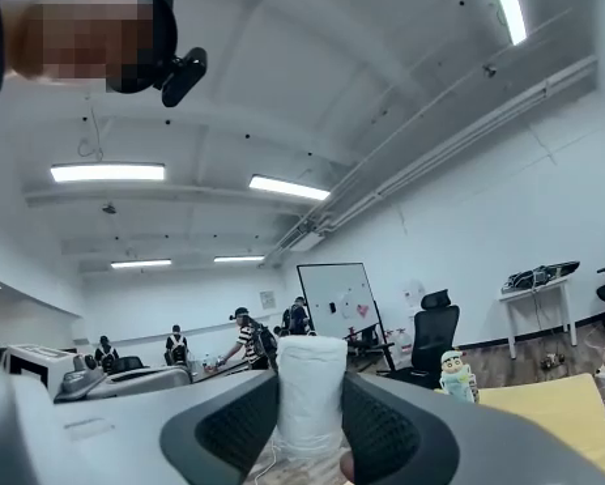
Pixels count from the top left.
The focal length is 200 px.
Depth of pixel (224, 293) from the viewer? 4.9 m
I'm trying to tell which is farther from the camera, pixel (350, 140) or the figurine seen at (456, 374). pixel (350, 140)
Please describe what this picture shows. The picture shows a gripper holding a white cylindrical object in a white-walled room with ceiling lights, a whiteboard, a black office chair and several people in the background.
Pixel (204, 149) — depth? 2.5 m
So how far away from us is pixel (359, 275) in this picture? 2.5 m
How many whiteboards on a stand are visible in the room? There is one whiteboard on a stand.
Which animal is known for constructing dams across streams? The beaver
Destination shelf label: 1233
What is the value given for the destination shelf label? The destination shelf label is 1233.
